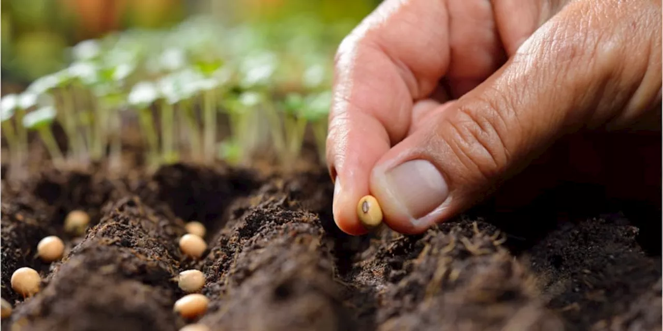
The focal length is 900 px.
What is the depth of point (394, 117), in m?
0.333
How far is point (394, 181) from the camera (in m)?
0.286
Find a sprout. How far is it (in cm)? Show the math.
Location: (146, 115)
Edges: (141, 82), (154, 164)
Size in the image = √((154 - 141)² + (164 - 82)²) = 83 px
True size ≈ 3.8 cm
Depth = focal length · true size / size in the image = 900 · 3.8 / 83 = 41.2 cm
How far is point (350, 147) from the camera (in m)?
0.305
